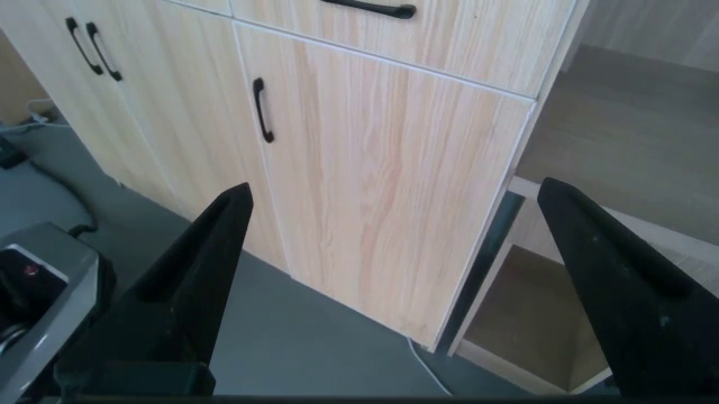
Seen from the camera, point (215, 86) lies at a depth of 28.6 inches.
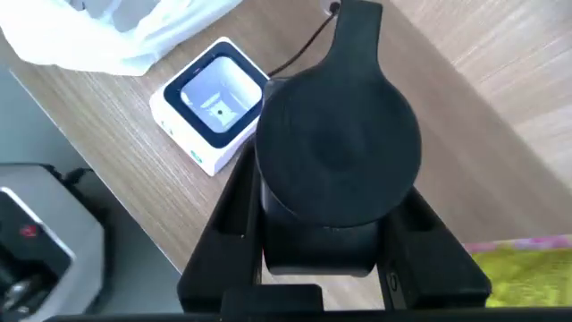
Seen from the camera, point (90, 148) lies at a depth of 12.8 inches.
